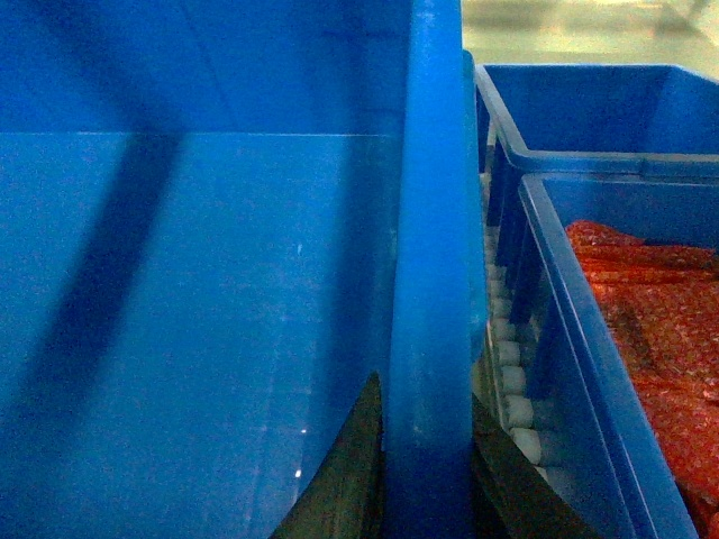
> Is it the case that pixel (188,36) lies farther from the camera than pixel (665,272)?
nope
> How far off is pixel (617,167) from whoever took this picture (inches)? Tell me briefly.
Approximately 16.1 inches.
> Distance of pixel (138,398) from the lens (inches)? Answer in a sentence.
The camera is 9.4 inches from pixel (138,398).
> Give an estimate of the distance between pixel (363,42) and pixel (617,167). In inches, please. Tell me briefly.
Looks like 11.1 inches.
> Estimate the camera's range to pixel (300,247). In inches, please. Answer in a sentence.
I'd say 11.1 inches.
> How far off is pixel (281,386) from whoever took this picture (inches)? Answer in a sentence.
I'd estimate 9.4 inches.
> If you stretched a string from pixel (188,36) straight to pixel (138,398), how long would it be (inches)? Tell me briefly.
Just about 8.3 inches.
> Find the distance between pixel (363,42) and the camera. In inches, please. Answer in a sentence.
That's 10.0 inches.
